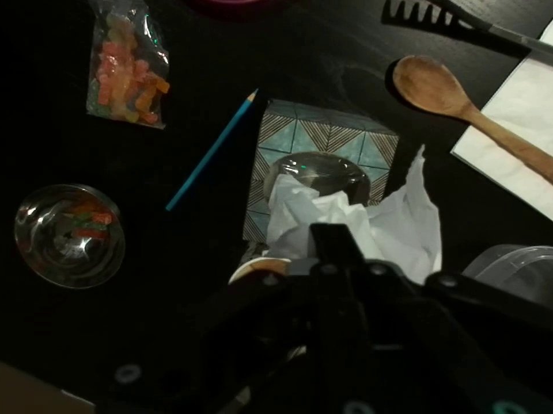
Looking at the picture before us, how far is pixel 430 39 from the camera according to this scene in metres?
0.44

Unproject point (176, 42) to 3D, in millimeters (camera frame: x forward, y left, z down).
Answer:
(437, 105, -172)

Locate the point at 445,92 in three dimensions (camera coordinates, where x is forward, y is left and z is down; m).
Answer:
(0.450, -0.174, -0.119)

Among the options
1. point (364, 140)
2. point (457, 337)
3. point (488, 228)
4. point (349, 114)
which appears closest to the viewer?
point (457, 337)

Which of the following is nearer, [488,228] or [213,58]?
[213,58]

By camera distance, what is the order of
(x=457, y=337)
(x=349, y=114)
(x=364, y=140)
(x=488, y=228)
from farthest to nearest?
(x=488, y=228) → (x=349, y=114) → (x=364, y=140) → (x=457, y=337)

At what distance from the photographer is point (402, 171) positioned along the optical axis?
0.48m

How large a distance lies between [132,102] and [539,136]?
16.97 inches

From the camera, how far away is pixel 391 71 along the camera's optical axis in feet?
1.47

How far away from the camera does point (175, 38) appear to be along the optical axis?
43.6cm

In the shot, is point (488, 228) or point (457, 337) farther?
point (488, 228)

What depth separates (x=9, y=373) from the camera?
56.5cm

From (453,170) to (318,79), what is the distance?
0.595ft

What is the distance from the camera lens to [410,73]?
44.3cm

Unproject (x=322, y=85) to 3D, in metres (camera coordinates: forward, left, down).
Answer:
(0.453, -0.048, -0.129)

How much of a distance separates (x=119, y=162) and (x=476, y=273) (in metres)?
0.41

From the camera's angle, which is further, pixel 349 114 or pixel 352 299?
pixel 349 114

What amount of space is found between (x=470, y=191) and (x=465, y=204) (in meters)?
0.02

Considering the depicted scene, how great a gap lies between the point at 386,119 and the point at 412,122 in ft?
0.09

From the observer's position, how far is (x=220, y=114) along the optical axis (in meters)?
0.46

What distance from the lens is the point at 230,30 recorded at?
1.425 ft

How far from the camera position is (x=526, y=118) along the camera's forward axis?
46.1 centimetres

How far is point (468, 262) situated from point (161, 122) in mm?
392
